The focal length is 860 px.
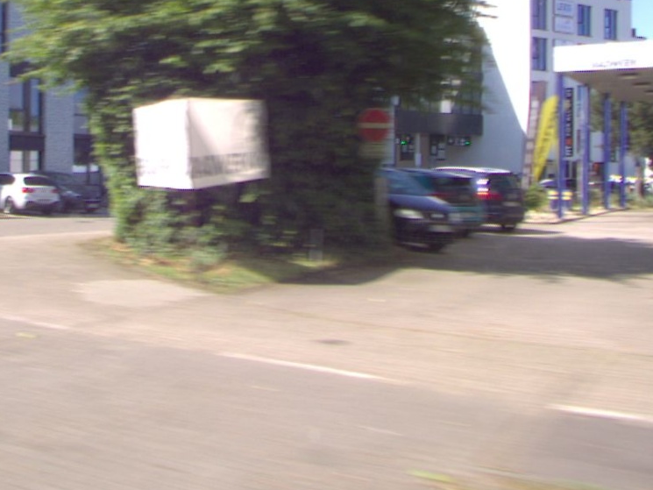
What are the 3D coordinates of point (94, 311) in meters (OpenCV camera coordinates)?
(-2.45, 0.70, 8.96)

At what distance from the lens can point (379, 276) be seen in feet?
42.5

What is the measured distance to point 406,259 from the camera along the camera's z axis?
15.1m

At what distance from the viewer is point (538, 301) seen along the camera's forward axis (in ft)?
36.3

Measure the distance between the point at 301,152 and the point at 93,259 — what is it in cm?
384

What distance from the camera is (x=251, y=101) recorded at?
13.4 metres

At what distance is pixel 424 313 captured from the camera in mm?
9918

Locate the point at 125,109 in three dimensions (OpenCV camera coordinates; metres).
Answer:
(-3.50, -2.27, 14.62)

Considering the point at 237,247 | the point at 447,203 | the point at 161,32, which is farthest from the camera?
the point at 447,203

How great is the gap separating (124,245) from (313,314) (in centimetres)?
696

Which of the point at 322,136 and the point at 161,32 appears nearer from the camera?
the point at 161,32

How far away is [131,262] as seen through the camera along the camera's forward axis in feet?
43.1

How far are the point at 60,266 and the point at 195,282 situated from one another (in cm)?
250

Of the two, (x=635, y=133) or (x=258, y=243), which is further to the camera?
(x=635, y=133)

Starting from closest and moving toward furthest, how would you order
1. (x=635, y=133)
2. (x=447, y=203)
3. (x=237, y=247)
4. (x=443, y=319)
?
(x=443, y=319) < (x=237, y=247) < (x=447, y=203) < (x=635, y=133)

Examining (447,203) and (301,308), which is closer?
(301,308)

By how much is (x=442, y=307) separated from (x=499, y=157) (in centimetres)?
7402

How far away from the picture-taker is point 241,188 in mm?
15018

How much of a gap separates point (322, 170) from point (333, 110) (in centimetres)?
214

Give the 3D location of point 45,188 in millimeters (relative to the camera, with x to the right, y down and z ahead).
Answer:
(-9624, -1785, 28441)

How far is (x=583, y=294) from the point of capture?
39.5 ft

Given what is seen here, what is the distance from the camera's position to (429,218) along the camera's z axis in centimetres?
1725

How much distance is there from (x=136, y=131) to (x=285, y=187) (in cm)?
285
